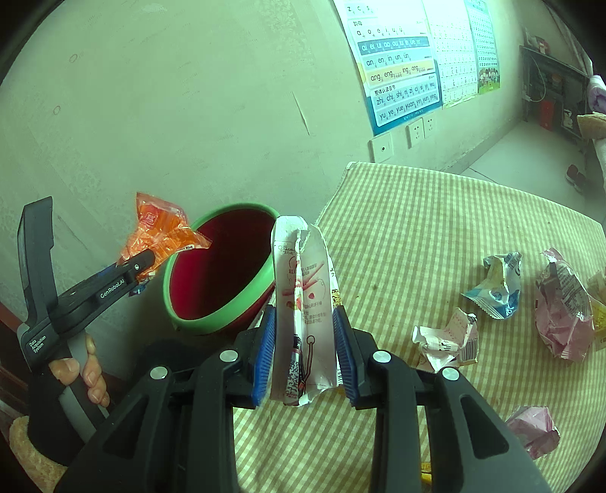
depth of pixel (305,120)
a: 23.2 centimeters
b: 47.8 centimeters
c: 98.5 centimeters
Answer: b
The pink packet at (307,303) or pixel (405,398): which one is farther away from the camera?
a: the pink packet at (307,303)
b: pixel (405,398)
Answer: a
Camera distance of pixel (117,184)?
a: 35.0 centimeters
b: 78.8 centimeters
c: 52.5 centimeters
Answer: a
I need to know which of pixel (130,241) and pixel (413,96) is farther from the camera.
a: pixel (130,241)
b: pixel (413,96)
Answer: b
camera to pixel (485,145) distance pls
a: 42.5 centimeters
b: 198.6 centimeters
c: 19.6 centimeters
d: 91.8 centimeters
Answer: d
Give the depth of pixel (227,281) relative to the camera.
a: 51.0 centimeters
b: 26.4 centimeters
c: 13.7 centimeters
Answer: a
